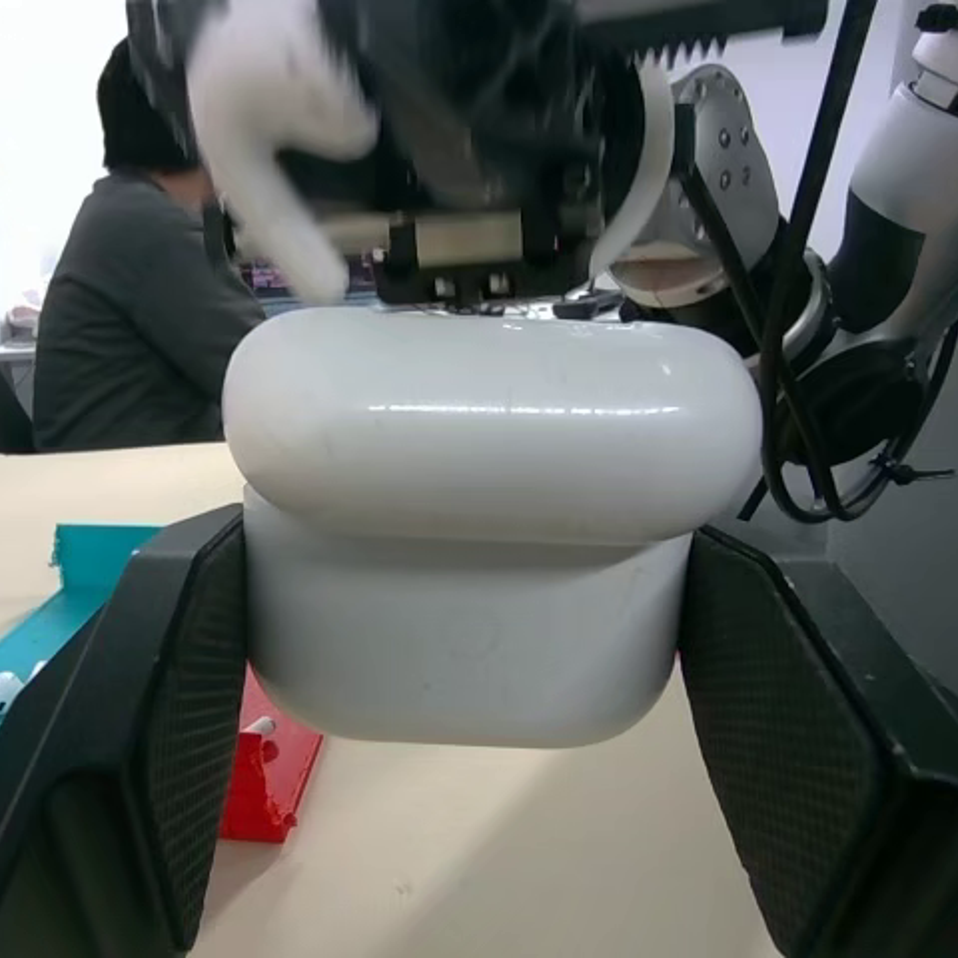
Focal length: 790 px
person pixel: (148, 300)
